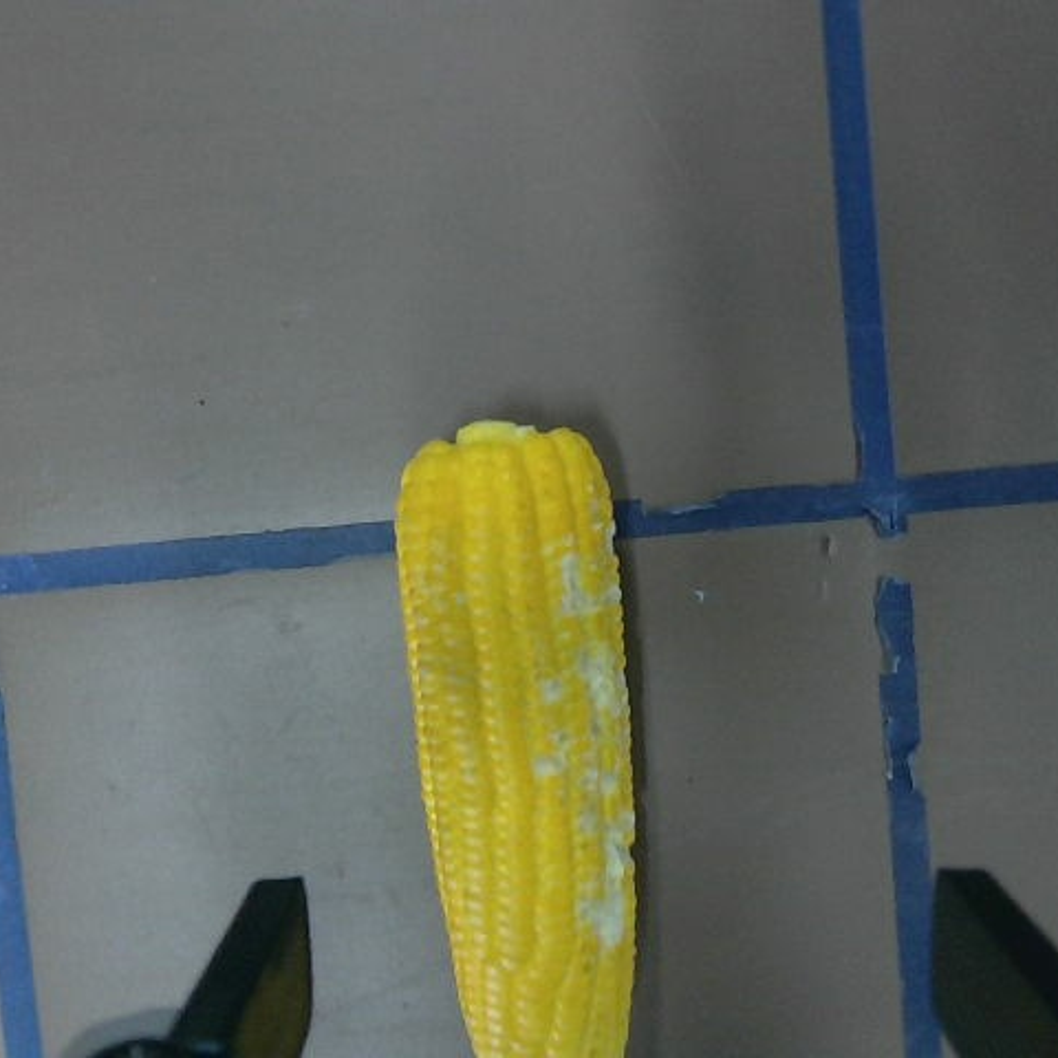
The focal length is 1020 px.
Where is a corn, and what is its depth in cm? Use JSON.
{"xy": [505, 527], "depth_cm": 22.1}
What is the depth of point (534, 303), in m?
0.263
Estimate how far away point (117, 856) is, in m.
0.271
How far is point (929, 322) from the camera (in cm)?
26.4
